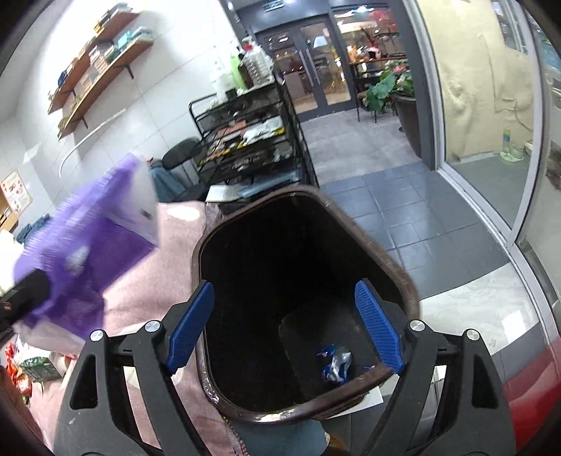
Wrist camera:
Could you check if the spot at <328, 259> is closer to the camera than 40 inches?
Yes
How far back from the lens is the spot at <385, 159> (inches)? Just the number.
69.9
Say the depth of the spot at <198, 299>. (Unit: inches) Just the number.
3.6
